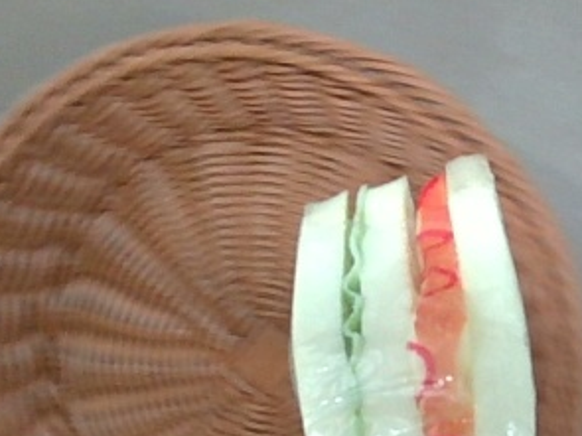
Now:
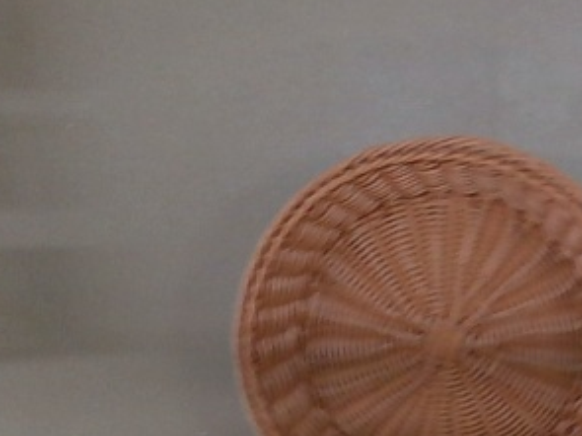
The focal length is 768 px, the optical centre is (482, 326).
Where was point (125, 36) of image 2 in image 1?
out of view
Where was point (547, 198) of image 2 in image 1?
hidden
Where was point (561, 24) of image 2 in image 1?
out of view
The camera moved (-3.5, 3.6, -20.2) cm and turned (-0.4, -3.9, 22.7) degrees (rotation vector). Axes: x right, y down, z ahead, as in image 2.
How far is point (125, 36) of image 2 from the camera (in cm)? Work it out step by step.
Match in image 1: out of view, so can't triangulate
Estimated depth: about 56.3 cm
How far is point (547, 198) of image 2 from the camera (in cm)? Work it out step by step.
Match in image 1: hidden, so can't triangulate
Estimated depth: about 52.7 cm
